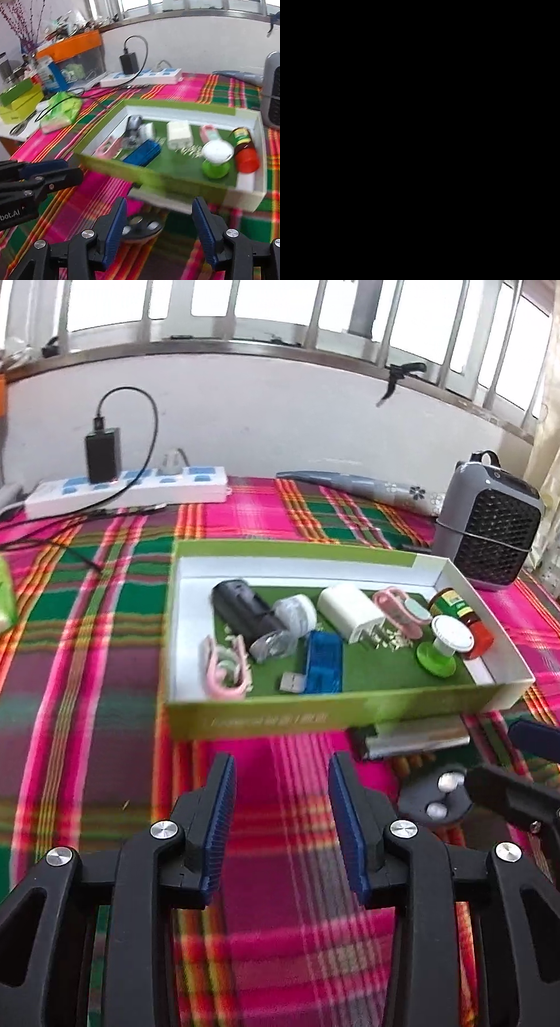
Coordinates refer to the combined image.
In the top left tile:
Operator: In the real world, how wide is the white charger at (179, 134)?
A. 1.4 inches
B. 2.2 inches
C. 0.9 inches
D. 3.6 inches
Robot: A
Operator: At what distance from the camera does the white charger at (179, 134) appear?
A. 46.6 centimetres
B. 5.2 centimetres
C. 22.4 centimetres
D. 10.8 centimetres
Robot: C
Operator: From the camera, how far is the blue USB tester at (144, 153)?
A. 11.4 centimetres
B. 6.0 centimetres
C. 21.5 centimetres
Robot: C
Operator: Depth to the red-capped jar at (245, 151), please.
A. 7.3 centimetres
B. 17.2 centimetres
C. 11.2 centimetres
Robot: B
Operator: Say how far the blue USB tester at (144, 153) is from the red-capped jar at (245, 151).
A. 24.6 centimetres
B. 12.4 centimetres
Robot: B
